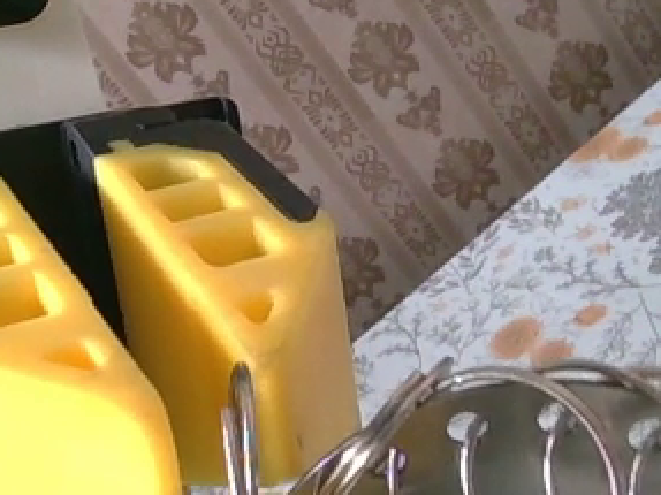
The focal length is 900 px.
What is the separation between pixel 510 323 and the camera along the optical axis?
67.0 centimetres

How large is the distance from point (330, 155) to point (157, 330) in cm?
68.7

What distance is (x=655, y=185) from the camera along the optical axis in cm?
69.1

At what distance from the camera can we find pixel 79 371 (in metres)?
0.095

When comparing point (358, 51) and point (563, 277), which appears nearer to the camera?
point (563, 277)

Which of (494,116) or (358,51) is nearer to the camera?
(358,51)

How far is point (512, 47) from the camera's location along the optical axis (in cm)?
83.7

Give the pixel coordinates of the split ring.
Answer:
(238,443)

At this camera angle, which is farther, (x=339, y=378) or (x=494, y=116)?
(x=494, y=116)

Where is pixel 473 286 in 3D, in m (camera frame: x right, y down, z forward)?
(0.112, 0.030, 0.735)

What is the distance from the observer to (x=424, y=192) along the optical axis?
0.849m

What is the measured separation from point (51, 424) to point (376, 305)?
2.539 ft

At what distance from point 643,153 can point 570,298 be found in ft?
0.521

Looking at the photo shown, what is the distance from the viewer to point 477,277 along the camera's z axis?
2.435 feet

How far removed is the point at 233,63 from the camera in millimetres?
760

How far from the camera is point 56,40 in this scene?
0.534ft

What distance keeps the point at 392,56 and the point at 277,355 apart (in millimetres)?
726

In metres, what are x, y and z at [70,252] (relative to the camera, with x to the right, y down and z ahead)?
(-0.048, 0.001, 0.162)
